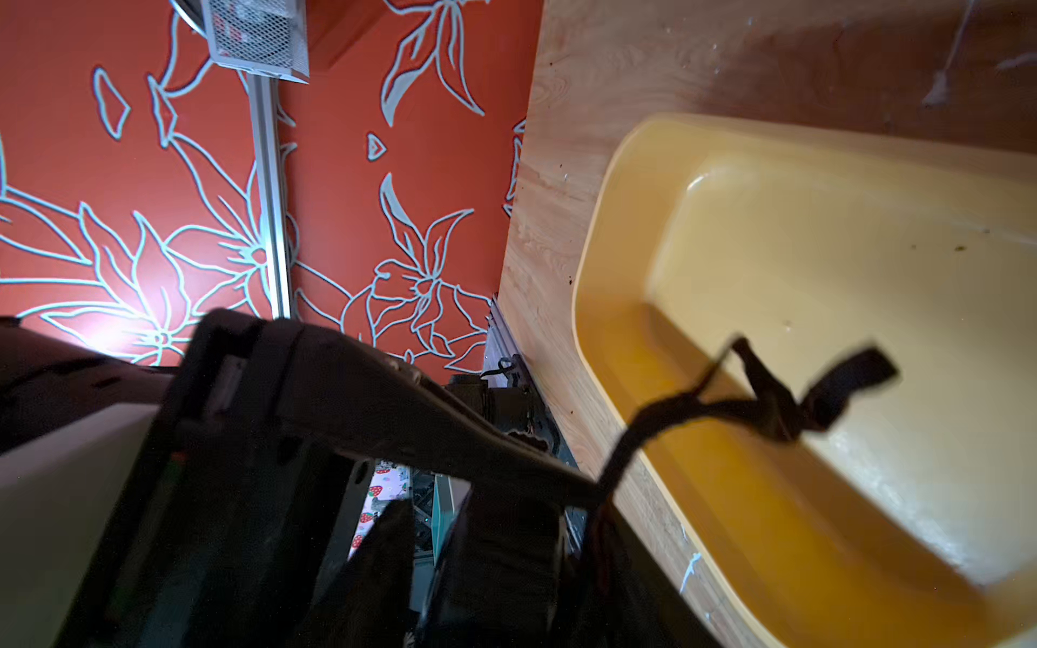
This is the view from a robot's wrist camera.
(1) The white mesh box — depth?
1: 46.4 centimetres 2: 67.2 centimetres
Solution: 1
